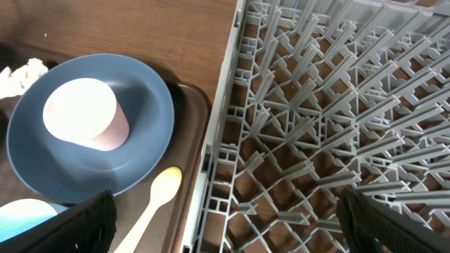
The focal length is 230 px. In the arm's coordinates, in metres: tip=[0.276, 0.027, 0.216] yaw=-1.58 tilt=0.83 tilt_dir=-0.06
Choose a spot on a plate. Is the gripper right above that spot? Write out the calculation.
Plate: at (67, 171)
Spot straight below the gripper: (213, 217)
Gap right in the image ≈ -0.197 m
Gap up in the image ≈ 0.054 m
Image right, in the arm's axes = (cos(yaw), sin(yaw)) = (cos(-1.58), sin(-1.58)) = (-0.009, -1.000)
Image up, in the arm's axes = (-sin(yaw), cos(yaw)) = (1.000, -0.009)
Move = gap right × image right + gap up × image up = -0.197 × (-0.009, -1.000) + 0.054 × (1.000, -0.009) = (0.056, 0.197) m
Goal = tip + move = (0.276, 0.027) + (0.056, 0.197) = (0.332, 0.224) m
Distance to move = √(0.056² + 0.197²) = 0.205 m
Lined up (within 0.02 m)? 0.205 ≥ 0.02, so no
